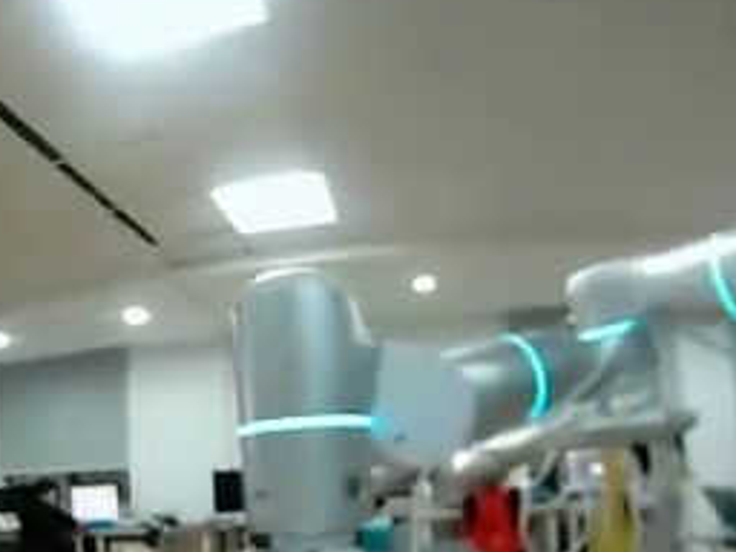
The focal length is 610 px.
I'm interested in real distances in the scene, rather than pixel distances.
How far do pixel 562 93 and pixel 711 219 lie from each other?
196.2 centimetres

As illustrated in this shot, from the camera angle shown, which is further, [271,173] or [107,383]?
[107,383]

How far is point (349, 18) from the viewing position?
2.145 meters

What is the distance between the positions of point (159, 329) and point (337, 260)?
5.964ft

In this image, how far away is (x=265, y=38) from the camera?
7.207 ft

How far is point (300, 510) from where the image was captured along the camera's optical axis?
0.388 meters

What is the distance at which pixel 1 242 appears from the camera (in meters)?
3.283

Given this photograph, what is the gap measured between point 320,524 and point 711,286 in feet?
1.622

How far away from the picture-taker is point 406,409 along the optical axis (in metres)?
0.465

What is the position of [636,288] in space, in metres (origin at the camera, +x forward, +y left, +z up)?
(0.689, -0.322, -0.001)

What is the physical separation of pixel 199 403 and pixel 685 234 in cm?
406.3

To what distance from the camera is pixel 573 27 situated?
2.200 m

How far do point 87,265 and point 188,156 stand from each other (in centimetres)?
146.9

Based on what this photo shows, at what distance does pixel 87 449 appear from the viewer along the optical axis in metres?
4.701

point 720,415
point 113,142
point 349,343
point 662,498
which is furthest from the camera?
point 720,415

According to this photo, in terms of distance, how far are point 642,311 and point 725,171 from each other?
3161 mm

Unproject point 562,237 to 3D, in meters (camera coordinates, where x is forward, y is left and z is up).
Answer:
(4.134, -1.345, 0.318)

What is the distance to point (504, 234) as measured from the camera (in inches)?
161.06

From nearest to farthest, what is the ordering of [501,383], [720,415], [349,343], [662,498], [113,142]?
[349,343]
[501,383]
[662,498]
[113,142]
[720,415]

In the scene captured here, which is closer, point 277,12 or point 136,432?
point 277,12

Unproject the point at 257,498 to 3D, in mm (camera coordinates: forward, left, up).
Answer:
(404, 78, -156)

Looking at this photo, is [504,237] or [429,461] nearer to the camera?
[429,461]

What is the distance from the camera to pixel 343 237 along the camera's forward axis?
13.121 feet
